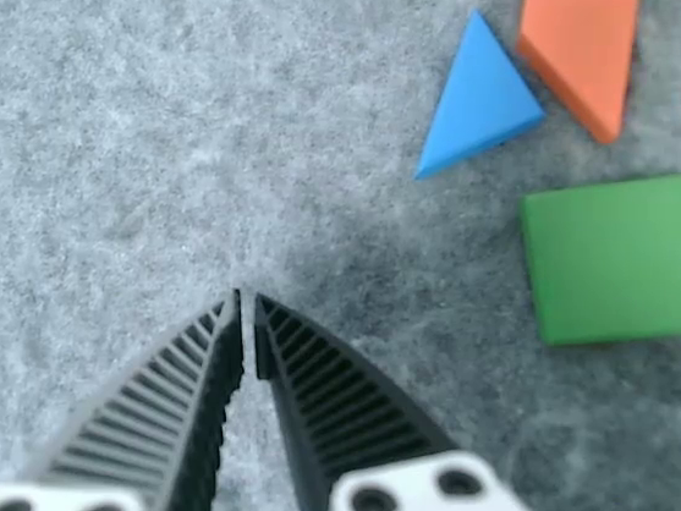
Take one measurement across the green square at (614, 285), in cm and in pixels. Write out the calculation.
Physical span ≈ 3.1 cm
Endpoints: (604, 184), (620, 340)
Apparent span = √((620 − 604)² + (340 − 184)²) = 157 px
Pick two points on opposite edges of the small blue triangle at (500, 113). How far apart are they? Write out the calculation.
Physical span ≈ 2.2 cm
Endpoints: (441, 92), (533, 125)
Apparent span = √((533 − 441)² + (125 − 92)²) = 98 px
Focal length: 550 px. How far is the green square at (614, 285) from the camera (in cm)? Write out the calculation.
Distance from the camera = focal length × physical span ÷ apparent span = 550 × 3.1 ÷ 157 = 10.9 cm
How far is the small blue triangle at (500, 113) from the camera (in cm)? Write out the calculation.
Distance from the camera = focal length × physical span ÷ apparent span = 550 × 2.2 ÷ 98 = 12.3 cm
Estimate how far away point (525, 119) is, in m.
0.125
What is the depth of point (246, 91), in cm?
15.1
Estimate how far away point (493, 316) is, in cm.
12.9
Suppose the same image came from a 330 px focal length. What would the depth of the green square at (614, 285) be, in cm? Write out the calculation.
Distance from the camera = focal length × physical span ÷ apparent span = 330 × 3.1 ÷ 157 = 6.5 cm
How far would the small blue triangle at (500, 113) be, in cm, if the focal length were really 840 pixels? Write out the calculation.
Distance from the camera = focal length × physical span ÷ apparent span = 840 × 2.2 ÷ 98 = 18.9 cm
